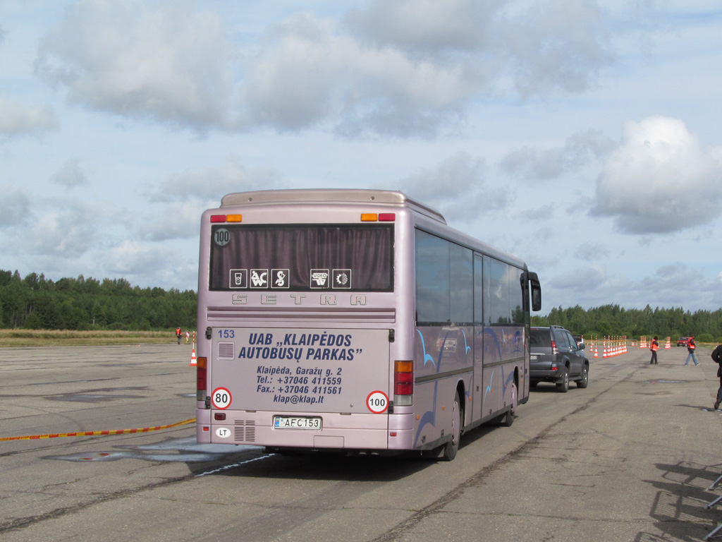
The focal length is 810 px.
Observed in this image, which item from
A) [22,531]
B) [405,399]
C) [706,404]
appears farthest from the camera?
[706,404]

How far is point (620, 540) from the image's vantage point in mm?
6586

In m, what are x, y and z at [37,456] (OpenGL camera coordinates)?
(-4.23, -2.43, -10.62)

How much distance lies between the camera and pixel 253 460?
424 inches

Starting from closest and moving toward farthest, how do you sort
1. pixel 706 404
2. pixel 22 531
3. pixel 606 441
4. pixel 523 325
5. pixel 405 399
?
pixel 22 531, pixel 405 399, pixel 606 441, pixel 523 325, pixel 706 404

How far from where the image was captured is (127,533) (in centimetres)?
653

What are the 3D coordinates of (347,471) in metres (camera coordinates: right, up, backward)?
(-0.17, -2.49, -10.07)

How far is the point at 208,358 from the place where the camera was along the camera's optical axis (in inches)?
367

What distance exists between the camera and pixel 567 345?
25.1 m

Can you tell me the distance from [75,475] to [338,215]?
4226mm

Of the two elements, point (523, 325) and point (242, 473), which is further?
point (523, 325)

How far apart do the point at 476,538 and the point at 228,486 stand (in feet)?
10.6

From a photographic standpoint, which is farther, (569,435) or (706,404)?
(706,404)

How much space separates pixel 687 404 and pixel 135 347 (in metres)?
45.3

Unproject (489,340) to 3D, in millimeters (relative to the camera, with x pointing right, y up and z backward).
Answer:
(2098, -1132, -13234)

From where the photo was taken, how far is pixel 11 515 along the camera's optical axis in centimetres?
719

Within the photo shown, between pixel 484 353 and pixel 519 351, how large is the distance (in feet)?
12.1

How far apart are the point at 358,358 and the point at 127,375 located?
2076 centimetres

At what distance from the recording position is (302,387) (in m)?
9.08

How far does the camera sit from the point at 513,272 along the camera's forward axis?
1595 cm

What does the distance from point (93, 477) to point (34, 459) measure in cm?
174

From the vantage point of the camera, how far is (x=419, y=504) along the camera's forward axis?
312 inches

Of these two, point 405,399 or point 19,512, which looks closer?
point 19,512
